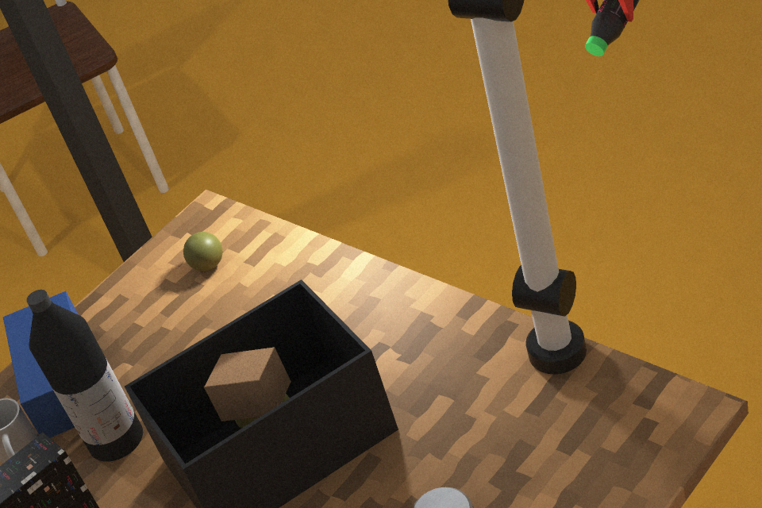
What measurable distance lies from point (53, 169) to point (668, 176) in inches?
71.78

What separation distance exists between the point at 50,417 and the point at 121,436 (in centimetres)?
14.0

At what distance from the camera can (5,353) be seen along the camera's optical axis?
3.483 meters

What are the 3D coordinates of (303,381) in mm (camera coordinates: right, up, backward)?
(-119, -196, -2082)

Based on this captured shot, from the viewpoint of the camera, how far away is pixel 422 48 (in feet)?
13.362

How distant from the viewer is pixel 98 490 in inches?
79.46

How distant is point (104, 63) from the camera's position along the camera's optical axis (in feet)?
11.596

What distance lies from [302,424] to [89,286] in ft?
6.156

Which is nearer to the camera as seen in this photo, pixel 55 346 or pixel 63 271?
pixel 55 346

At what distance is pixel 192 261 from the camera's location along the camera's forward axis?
229.6 centimetres

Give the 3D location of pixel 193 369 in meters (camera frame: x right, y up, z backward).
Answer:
(-0.272, -0.167, -1.965)

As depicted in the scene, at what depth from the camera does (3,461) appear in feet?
6.890

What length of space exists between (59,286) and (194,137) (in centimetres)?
64.6

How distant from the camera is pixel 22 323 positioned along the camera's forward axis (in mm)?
2202

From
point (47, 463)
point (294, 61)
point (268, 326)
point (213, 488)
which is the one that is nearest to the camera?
point (47, 463)

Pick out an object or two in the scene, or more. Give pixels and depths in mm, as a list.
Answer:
- bottle (606,26): 1963 mm

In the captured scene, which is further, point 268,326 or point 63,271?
point 63,271

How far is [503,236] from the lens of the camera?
3374 millimetres
